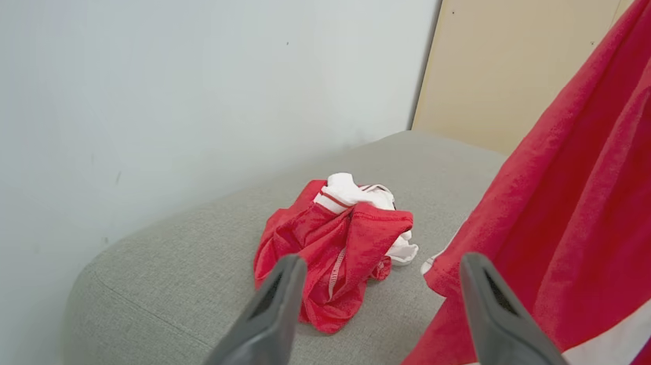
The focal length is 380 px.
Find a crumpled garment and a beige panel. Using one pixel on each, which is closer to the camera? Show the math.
Crumpled garment: at (332, 249), depth ≈ 39.4 cm
Beige panel: at (537, 37), depth ≈ 124.3 cm
Compare the depths: 39.4 < 124.3
Closer to the camera: crumpled garment
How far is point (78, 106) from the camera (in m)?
0.472
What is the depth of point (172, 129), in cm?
61.2
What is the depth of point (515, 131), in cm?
137.7
